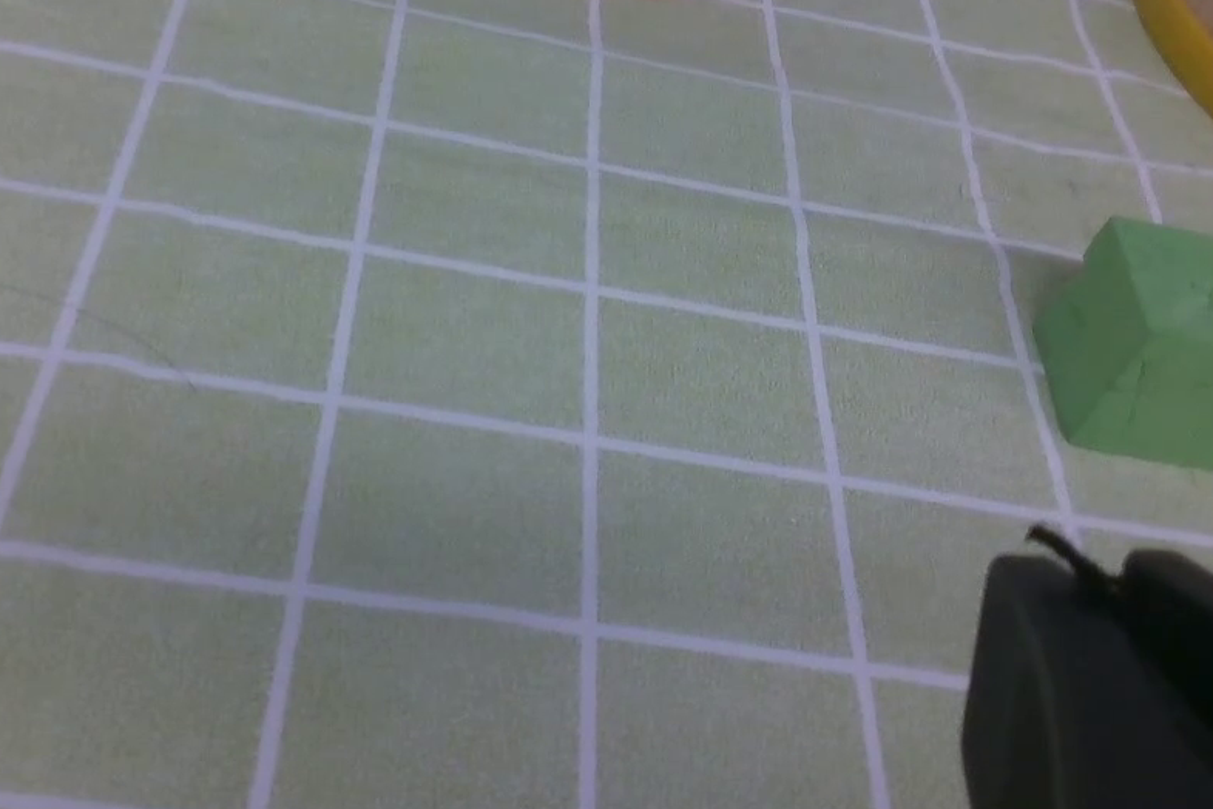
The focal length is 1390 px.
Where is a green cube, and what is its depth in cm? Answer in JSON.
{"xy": [1172, 343], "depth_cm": 26.5}
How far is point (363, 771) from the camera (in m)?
0.21
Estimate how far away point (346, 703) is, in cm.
21.3
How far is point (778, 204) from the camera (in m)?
0.32
